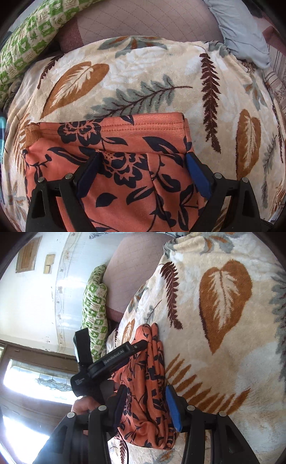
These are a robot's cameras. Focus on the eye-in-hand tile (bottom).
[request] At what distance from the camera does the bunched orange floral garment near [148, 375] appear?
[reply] 19.0 centimeters
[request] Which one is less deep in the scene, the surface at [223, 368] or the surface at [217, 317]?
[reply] The surface at [223, 368]
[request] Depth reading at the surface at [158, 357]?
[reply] 21.0 centimeters
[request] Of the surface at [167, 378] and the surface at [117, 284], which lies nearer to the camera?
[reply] The surface at [167, 378]
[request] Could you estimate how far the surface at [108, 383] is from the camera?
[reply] 19.1 centimeters
